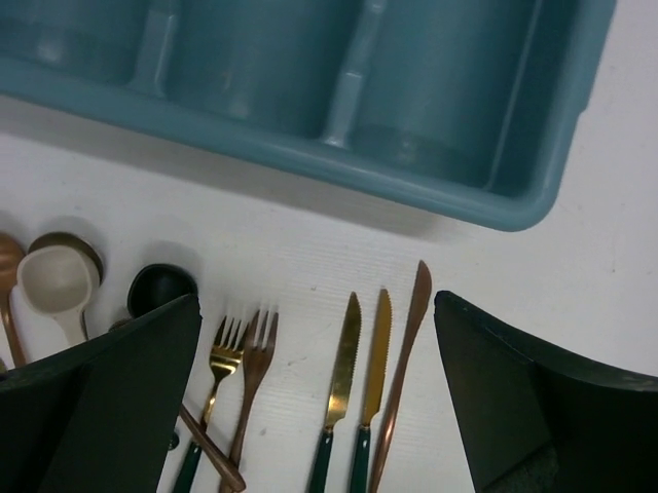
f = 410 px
(1) If the brown spoon at pixel (12,254) shifted slightly right in the frame, would the horizontal distance between the brown spoon at pixel (12,254) and the copper fork at pixel (259,349) shrink?
Solution: yes
(2) To start with the rightmost of the two items in the image, which should the arm pick up, the copper fork at pixel (259,349) or the white spoon at pixel (58,276)?
Solution: the copper fork
(3) After releasing the gold fork at pixel (227,349), which way in the camera image should the wrist move to get to the brown spoon at pixel (12,254), left or right?
Solution: left
(4) Should someone who says the white spoon at pixel (58,276) appears right of the gripper in the wrist camera view be corrected?
Solution: yes
